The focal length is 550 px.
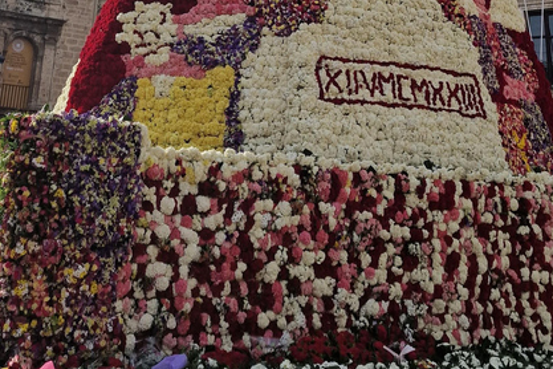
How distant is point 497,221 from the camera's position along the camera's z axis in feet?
16.7

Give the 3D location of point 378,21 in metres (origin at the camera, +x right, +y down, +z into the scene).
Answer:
(1.07, -1.69, 5.70)

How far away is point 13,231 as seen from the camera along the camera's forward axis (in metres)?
3.73

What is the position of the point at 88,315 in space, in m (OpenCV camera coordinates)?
(-1.27, 0.89, 3.80)

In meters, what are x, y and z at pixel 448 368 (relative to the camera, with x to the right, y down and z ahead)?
(1.33, 1.41, 4.15)

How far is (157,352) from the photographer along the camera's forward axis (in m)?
4.02

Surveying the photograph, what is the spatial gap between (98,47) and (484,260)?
419 centimetres

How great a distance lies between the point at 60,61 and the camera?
21.6 m

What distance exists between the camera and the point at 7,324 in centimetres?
364

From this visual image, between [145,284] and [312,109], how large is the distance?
2224 mm

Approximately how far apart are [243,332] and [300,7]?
3204 millimetres

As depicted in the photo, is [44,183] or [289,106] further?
[289,106]

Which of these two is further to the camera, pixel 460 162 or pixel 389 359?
pixel 460 162

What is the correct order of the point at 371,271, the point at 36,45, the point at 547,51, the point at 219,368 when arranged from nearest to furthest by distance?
the point at 219,368 → the point at 371,271 → the point at 547,51 → the point at 36,45

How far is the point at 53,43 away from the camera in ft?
71.1

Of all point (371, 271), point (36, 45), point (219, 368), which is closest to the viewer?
point (219, 368)

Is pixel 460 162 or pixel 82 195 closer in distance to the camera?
pixel 82 195

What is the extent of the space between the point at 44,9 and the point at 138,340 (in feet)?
67.9

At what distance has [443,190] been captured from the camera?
495 cm

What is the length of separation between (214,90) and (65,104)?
1613 mm

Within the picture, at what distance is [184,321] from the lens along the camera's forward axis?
162 inches

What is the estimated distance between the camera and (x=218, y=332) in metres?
4.23

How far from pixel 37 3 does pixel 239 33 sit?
19.0 metres
